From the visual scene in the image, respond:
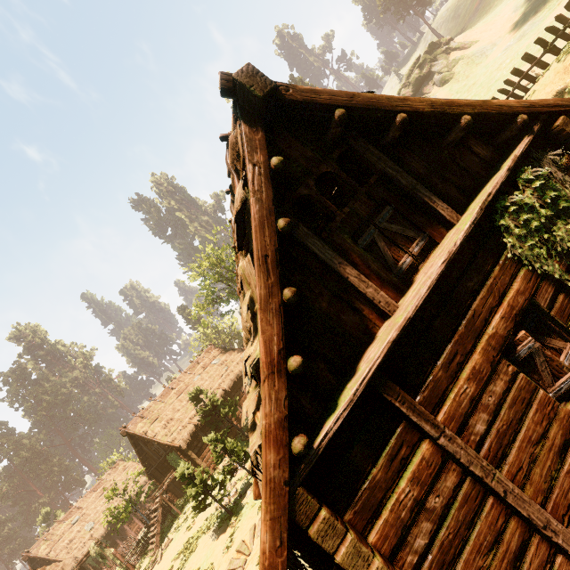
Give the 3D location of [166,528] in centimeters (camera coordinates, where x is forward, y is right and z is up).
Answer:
(2061, -860, -1761)

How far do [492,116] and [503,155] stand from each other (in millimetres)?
861

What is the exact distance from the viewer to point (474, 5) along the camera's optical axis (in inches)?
2270

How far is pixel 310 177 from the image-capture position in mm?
4812

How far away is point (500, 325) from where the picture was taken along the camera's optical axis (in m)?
4.29

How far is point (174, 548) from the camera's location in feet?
55.8

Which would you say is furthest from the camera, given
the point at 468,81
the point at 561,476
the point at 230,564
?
the point at 468,81

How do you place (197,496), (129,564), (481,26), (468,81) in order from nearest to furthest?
(197,496) < (129,564) < (468,81) < (481,26)

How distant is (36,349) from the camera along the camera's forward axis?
77562mm

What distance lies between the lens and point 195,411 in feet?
81.4

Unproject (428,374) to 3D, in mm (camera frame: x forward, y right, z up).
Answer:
(3998, 2018, -1256)

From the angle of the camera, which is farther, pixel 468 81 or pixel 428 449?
pixel 468 81

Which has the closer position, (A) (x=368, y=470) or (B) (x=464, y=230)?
(A) (x=368, y=470)

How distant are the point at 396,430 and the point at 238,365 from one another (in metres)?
27.9

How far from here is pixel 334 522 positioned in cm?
320

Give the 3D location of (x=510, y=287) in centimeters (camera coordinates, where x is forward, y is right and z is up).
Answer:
(454, 360, -4)

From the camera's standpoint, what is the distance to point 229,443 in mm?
15727

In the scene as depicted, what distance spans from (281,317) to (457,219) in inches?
142

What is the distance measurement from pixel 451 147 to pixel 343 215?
279cm

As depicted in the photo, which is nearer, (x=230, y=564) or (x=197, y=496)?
(x=230, y=564)

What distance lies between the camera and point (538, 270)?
181 inches

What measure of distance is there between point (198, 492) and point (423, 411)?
14.1 metres

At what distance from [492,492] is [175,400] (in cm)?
2742
